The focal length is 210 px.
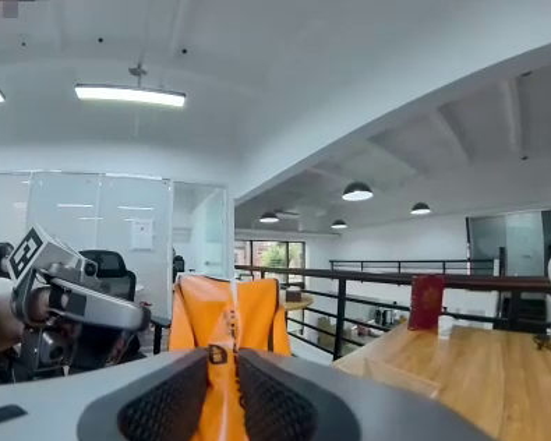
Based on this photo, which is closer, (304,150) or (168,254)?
(304,150)

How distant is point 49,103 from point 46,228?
2.142 m

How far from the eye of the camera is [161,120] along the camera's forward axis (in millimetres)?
3062

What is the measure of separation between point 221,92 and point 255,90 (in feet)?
1.774

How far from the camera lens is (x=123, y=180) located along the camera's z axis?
8.832 ft

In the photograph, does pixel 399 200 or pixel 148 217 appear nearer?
pixel 148 217

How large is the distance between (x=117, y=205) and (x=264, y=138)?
8.064ft

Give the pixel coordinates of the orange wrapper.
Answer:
[225, 306]

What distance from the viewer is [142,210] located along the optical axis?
2.799 meters

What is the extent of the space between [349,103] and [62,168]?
3862 millimetres

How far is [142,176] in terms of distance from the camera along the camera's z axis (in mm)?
2867

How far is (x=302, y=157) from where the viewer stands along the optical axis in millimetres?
2417

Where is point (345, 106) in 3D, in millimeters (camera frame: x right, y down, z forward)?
(702, -1087, 1976)

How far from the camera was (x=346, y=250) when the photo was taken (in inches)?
313.19

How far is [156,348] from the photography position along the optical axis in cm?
100.0

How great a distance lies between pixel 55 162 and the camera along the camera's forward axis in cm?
207.6

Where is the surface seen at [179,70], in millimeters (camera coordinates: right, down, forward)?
(-1226, -2184, 2486)

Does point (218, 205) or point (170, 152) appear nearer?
point (170, 152)
